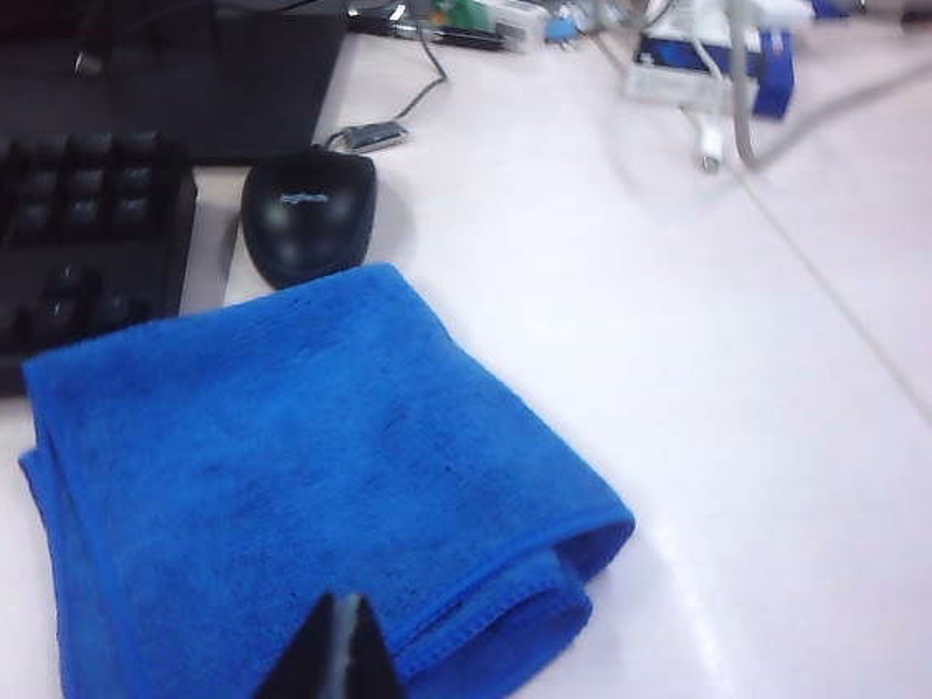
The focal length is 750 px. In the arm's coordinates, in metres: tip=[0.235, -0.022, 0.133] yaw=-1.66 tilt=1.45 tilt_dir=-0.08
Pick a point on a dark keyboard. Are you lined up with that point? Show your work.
Dark keyboard: at (25, 253)
Where the gripper would land if it went straight down: below the image
Gap right in the image ~ -0.149 m
Gap up in the image ~ 0.196 m
Image right, in the arm's axes = (cos(yaw), sin(yaw)) = (cos(-1.66), sin(-1.66)) = (-0.089, -0.996)
Image up, in the arm's axes = (-sin(yaw), cos(yaw)) = (0.996, -0.089)
Move = gap right * image right + gap up * image up = -0.149 * (-0.089, -0.996) + 0.196 * (0.996, -0.089) = (0.208, 0.131) m
Target = tip + move = (0.235, -0.022) + (0.208, 0.131) = (0.443, 0.109) m
Distance to move = sqrt(0.208**2 + 0.131**2) = 0.246 m
Lined up (within 0.02 m)? 0.246 >= 0.02, so no
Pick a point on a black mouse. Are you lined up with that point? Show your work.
Black mouse: at (306, 212)
Where the gripper would land if it went straight down: below the image
Gap right in the image ~ -0.042 m
Gap up in the image ~ 0.223 m
Image right, in the arm's axes = (cos(yaw), sin(yaw)) = (cos(-1.66), sin(-1.66)) = (-0.089, -0.996)
Image up, in the arm's axes = (-sin(yaw), cos(yaw)) = (0.996, -0.089)
Move = gap right * image right + gap up * image up = -0.042 * (-0.089, -0.996) + 0.223 * (0.996, -0.089) = (0.226, 0.022) m
Target = tip + move = (0.235, -0.022) + (0.226, 0.022) = (0.461, 0.000) m
Distance to move = sqrt(0.226**2 + 0.022**2) = 0.227 m
Lined up (within 0.02 m)? 0.227 >= 0.02, so no
